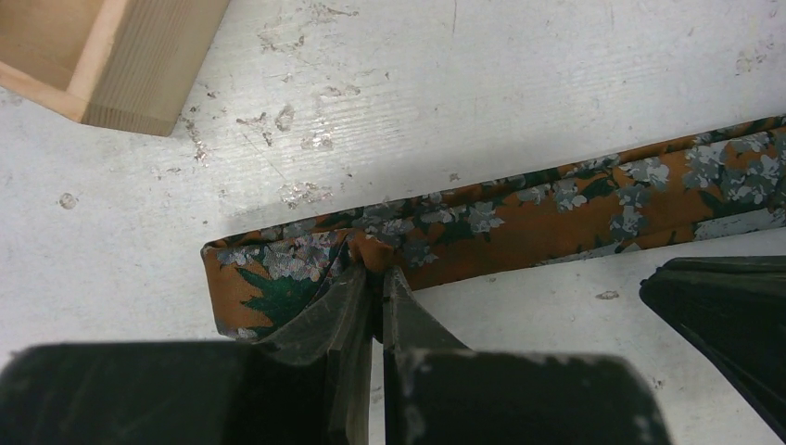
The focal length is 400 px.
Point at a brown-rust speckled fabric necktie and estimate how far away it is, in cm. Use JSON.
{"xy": [694, 187], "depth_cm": 16.6}
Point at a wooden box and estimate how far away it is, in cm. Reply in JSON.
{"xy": [102, 57], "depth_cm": 11.4}
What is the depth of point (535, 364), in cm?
3.2
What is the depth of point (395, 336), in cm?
8.2
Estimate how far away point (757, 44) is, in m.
0.174
